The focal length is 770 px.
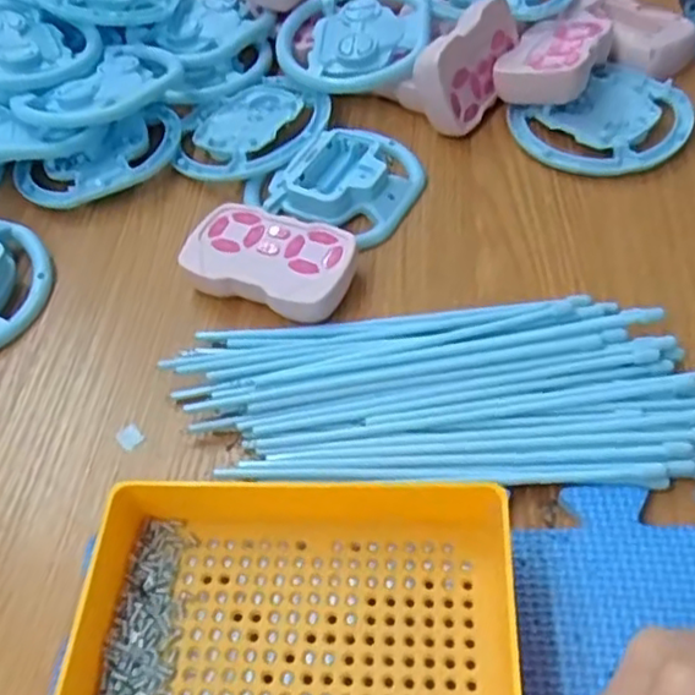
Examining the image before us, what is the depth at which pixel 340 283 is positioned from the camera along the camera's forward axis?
382 millimetres

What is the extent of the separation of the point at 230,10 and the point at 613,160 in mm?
281

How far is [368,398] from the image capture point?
1.136ft

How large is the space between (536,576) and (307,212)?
0.767 feet

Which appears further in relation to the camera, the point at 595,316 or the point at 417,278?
the point at 417,278

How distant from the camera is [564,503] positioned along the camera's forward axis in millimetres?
313

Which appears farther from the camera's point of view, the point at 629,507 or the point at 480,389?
the point at 480,389

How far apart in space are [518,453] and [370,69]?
0.27 meters

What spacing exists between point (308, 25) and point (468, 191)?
18.4cm

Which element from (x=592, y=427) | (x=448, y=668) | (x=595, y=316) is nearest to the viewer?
(x=448, y=668)

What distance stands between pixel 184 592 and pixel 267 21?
39.6 cm

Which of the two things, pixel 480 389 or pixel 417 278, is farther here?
pixel 417 278

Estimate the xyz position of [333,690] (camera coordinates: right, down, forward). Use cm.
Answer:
(-0.5, 11.8, 26.2)

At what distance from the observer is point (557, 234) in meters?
0.42

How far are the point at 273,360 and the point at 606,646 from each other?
7.31 inches

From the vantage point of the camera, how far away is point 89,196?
45.1cm

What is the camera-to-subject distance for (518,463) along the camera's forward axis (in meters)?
0.32

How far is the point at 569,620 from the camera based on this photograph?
0.920 feet

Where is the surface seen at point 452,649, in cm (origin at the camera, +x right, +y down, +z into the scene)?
(3.7, 10.6, 26.8)

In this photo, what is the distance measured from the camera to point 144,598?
286mm

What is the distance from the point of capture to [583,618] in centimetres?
28.0

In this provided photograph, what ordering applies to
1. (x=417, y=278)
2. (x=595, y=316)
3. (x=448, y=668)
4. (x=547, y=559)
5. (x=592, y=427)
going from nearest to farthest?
(x=448, y=668) → (x=547, y=559) → (x=592, y=427) → (x=595, y=316) → (x=417, y=278)

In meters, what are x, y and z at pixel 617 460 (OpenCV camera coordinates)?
(0.111, 0.047, 0.316)
